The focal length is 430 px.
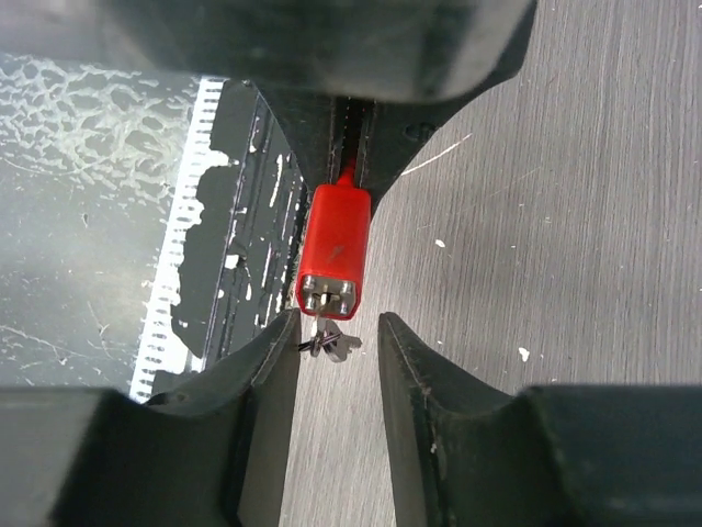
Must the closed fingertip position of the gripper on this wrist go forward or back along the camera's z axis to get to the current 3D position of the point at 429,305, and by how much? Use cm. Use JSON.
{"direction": "forward", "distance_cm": 19.7}

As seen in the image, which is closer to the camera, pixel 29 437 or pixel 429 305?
pixel 29 437

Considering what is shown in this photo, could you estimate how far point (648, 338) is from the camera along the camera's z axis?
1.011ft

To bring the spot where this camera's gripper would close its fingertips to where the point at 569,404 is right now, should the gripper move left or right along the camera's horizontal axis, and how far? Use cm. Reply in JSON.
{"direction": "right", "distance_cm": 2.0}

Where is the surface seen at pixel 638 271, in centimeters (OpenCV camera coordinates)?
(21.8, 0.2, 31.7)

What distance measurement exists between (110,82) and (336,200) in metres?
0.445

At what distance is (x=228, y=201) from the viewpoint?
39.8cm

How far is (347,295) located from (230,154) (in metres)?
0.325

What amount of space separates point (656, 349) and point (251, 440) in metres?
0.341

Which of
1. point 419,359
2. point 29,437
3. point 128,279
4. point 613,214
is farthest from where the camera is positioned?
point 128,279

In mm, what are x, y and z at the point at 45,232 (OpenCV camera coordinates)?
(-308, -37, 439)

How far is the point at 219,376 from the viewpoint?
88mm

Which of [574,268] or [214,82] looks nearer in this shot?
[574,268]

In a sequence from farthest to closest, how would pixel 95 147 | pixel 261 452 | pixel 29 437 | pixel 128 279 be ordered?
pixel 95 147 → pixel 128 279 → pixel 261 452 → pixel 29 437

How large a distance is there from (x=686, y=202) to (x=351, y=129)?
31.6 cm

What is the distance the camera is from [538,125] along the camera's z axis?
1.149ft

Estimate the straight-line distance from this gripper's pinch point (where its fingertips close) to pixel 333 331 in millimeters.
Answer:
17

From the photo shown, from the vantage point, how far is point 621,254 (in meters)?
0.321

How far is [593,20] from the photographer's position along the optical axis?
0.354 metres

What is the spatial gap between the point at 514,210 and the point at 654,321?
12.7 centimetres

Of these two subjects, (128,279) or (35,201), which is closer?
(128,279)

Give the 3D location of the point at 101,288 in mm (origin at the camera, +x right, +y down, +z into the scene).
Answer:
(-235, 19, 413)

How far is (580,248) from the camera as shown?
32.8 cm

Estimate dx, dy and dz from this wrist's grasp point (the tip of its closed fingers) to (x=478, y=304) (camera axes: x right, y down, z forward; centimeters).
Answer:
(10.7, 1.1, 18.8)

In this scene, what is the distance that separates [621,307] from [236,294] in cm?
30.8

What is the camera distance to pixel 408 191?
0.365 meters

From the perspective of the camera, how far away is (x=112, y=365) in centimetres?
39.8
